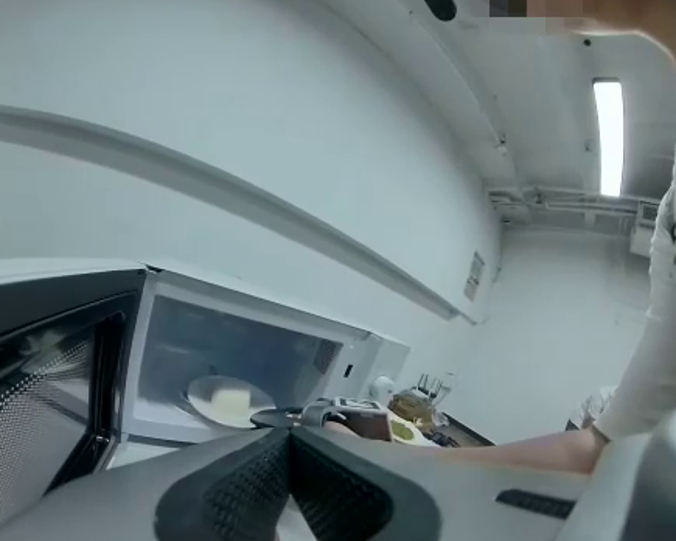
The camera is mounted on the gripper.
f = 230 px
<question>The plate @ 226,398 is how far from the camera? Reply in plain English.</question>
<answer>The camera is 0.30 m from the plate @ 226,398.</answer>
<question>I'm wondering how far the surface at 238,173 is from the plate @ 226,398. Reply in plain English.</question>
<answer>I'd say 1.14 m.</answer>
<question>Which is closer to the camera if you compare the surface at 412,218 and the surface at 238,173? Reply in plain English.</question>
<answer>It looks like the surface at 238,173 is nearer.</answer>
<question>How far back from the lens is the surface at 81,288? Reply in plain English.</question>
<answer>It's roughly 0.09 m from the lens.</answer>
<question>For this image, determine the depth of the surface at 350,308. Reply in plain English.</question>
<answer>The depth is 1.84 m.</answer>
